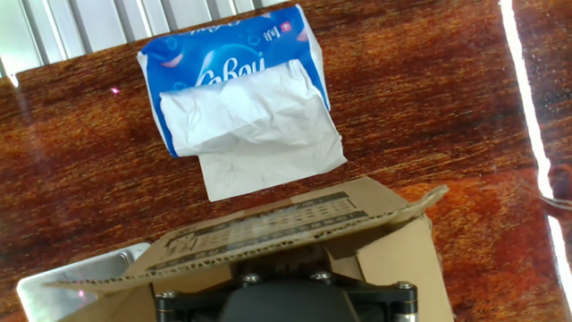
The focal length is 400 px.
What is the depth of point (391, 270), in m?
0.243
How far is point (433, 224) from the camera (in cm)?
40.7
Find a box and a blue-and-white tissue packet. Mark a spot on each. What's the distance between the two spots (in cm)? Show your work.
Box: pixel (349, 223), depth ≈ 20.1 cm
Blue-and-white tissue packet: pixel (233, 74), depth ≈ 32.8 cm
Difference across the image ≈ 12.7 cm
Depth difference = 32.8 − 20.1 = 12.7 cm
Total distance = √(difference across the image² + depth difference²) = √(12.7² + 12.7²) = 18.0 cm
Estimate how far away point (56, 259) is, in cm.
38.7
